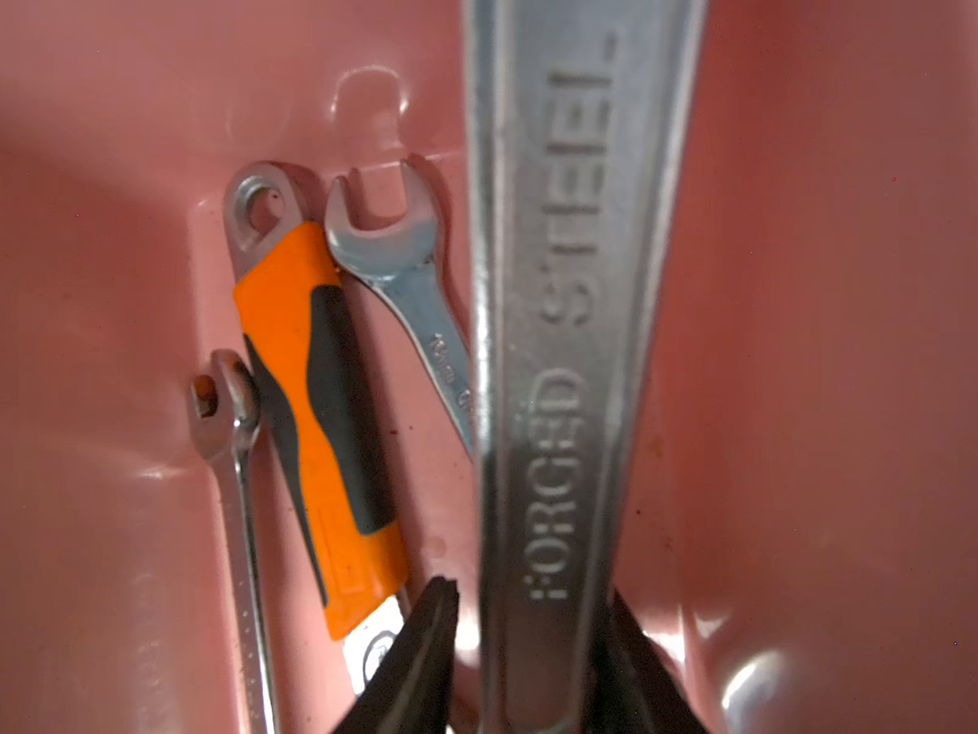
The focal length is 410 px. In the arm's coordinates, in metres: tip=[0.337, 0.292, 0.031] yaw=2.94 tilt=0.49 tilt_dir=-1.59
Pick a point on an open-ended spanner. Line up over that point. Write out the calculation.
Open-ended spanner: at (404, 267)
Spot straight below the gripper: (510, 600)
Offset right in the image ≈ -0.033 m
Offset up in the image ≈ 0.077 m
Image right, in the arm's axes = (cos(yaw), sin(yaw)) = (cos(2.94), sin(2.94)) = (-0.980, 0.200)
Image up, in the arm's axes = (-sin(yaw), cos(yaw)) = (-0.200, -0.980)
Move = offset right × image right + offset up × image up = -0.033 × (-0.980, 0.200) + 0.077 × (-0.200, -0.980) = (0.017, -0.082) m
New position = tip + move = (0.337, 0.292) + (0.017, -0.082) = (0.354, 0.210) m
Distance to move = √(0.017² + (-0.082)²) = 0.084 m
Already lined up (within 0.02 m)? 0.084 ≥ 0.02, so no
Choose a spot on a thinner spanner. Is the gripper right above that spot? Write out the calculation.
Thinner spanner: at (231, 476)
Spot straight below the gripper: (510, 600)
Offset right in the image ≈ -0.084 m
Offset up in the image ≈ 0.020 m
Image right, in the arm's axes = (cos(yaw), sin(yaw)) = (cos(2.94), sin(2.94)) = (-0.980, 0.200)
Image up, in the arm's axes = (-sin(yaw), cos(yaw)) = (-0.200, -0.980)
Move = offset right × image right + offset up × image up = -0.084 × (-0.980, 0.200) + 0.020 × (-0.200, -0.980) = (0.078, -0.036) m
New position = tip + move = (0.337, 0.292) + (0.078, -0.036) = (0.415, 0.256) m
Distance to move = √(0.078² + (-0.036)²) = 0.086 m
Lined up (within 0.02 m)? 0.086 ≥ 0.02, so no
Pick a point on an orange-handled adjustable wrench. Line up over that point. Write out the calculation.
Orange-handled adjustable wrench: at (327, 413)
Spot straight below the gripper: (510, 600)
Offset right in the image ≈ -0.052 m
Offset up in the image ≈ 0.037 m
Image right, in the arm's axes = (cos(yaw), sin(yaw)) = (cos(2.94), sin(2.94)) = (-0.980, 0.200)
Image up, in the arm's axes = (-sin(yaw), cos(yaw)) = (-0.200, -0.980)
Move = offset right × image right + offset up × image up = -0.052 × (-0.980, 0.200) + 0.037 × (-0.200, -0.980) = (0.044, -0.047) m
New position = tip + move = (0.337, 0.292) + (0.044, -0.047) = (0.381, 0.245) m
Distance to move = √(0.044² + (-0.047)²) = 0.064 m
Already lined up (within 0.02 m)? 0.064 ≥ 0.02, so no
